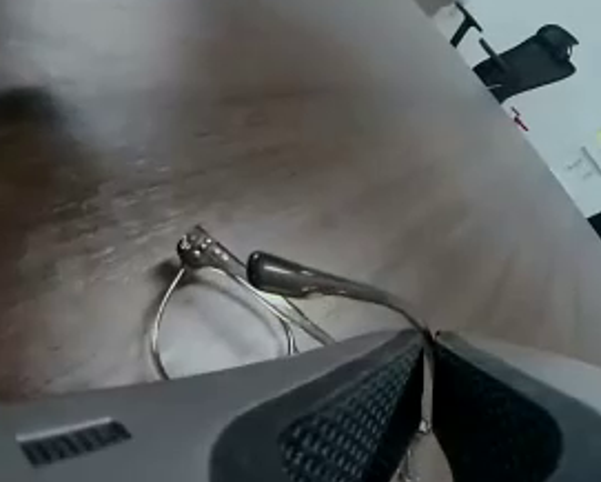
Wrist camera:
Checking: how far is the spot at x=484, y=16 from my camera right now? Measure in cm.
172.8 cm
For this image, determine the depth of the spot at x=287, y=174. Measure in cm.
20.8 cm
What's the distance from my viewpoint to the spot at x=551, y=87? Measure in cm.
159.1 cm
